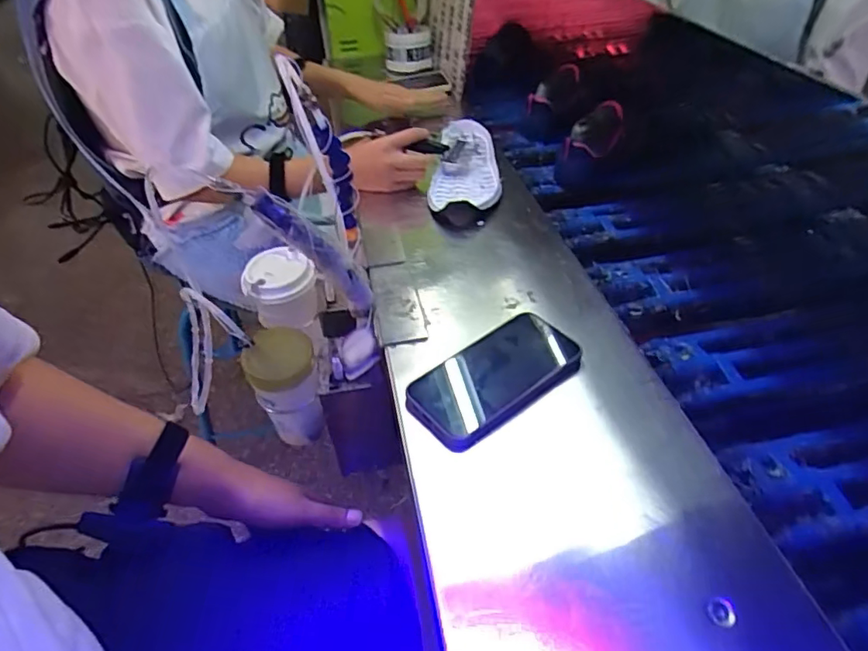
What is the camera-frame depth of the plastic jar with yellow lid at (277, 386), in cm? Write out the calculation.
Opposite edges: (272, 328), (296, 446)
Actual size across the line of sight ≈ 13.6 cm
Size in the image = √((296 - 272)² + (446 - 328)²) = 120 px
Focal length ≈ 540 px
Depth = focal length × actual size / size in the image = 540 × 13.6 / 120 = 61.2 cm
